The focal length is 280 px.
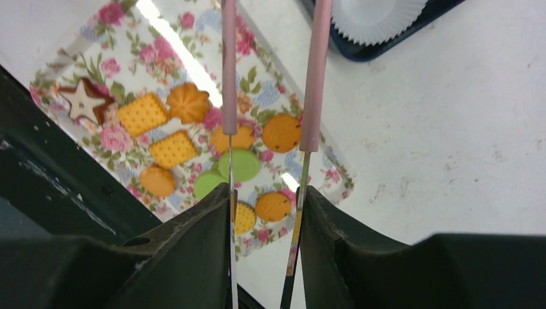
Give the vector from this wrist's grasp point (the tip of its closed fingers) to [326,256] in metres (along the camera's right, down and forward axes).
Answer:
(0.018, 0.009, -0.075)

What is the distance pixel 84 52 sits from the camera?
265 millimetres

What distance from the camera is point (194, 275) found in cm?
6.8

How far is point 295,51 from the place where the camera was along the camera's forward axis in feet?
0.88

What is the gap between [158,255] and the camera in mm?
49

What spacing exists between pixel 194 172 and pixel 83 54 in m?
0.16

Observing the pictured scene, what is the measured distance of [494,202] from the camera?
0.34 metres

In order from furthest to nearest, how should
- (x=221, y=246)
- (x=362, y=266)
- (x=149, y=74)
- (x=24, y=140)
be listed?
(x=24, y=140) > (x=149, y=74) > (x=221, y=246) > (x=362, y=266)

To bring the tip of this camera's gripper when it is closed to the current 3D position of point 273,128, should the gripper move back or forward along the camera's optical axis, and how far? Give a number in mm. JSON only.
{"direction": "forward", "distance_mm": 142}

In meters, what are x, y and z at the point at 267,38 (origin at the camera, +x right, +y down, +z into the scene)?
(-0.003, -0.110, 0.264)

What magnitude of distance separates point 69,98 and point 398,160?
1.166ft

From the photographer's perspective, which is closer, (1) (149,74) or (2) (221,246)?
(2) (221,246)

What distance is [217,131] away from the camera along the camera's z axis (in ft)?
0.98

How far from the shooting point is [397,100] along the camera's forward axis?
0.949ft

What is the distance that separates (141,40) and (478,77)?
334mm

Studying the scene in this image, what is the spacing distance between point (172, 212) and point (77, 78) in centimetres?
17.7

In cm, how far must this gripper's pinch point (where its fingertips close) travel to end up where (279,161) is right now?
16.6

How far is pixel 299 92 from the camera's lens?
0.28 metres

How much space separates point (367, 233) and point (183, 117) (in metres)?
0.24

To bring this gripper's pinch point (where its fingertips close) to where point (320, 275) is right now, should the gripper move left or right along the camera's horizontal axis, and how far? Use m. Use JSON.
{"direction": "right", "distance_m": 0.017}

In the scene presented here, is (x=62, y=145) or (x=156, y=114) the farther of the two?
(x=62, y=145)

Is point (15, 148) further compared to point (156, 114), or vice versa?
point (15, 148)

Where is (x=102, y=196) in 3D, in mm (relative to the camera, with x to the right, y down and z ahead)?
(-206, 51, 339)

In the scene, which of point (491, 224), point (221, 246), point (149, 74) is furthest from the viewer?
point (491, 224)

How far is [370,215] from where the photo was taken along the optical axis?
0.35 metres

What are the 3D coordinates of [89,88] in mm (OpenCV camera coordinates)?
(-179, -65, 273)

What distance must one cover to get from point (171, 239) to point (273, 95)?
228mm
